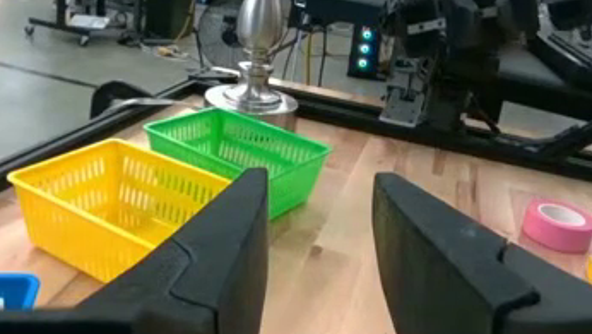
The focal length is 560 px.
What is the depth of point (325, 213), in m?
0.556
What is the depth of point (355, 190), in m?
0.609
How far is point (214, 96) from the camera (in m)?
0.737
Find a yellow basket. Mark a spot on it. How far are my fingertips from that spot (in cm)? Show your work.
Where the fingertips would meet: at (323, 197), depth ~ 11.0 cm
Yellow basket: at (108, 197), depth ~ 50.4 cm
Forward = object depth - fingertip depth = 50.4 - 11.0 = 39.4 cm
Right of the fingertips ~ -15.8 cm
Down from the fingertips ~ 7.0 cm
Straight-line distance = sqrt(forward**2 + right**2 + down**2) = sqrt(39.4**2 + (-15.8)**2 + 7.0**2) = 43.0 cm
